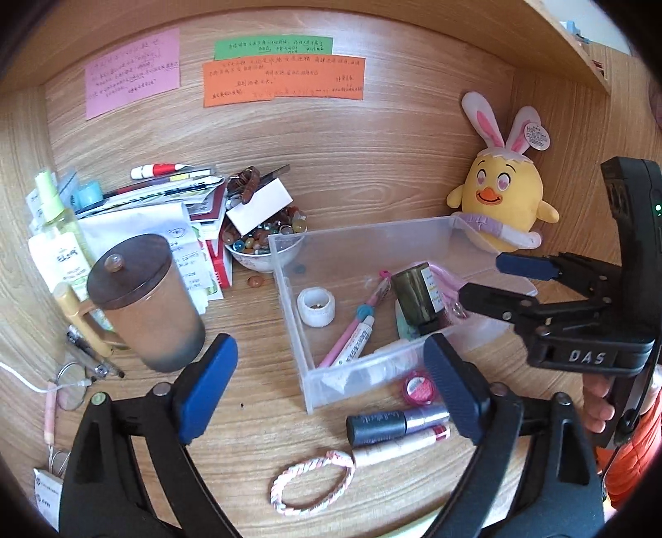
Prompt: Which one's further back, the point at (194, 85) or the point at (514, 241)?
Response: point at (514, 241)

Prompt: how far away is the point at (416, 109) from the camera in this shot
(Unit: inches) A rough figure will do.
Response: 13

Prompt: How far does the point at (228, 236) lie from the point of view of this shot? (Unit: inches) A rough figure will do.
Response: 11

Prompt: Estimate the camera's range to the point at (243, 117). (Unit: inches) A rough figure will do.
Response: 11

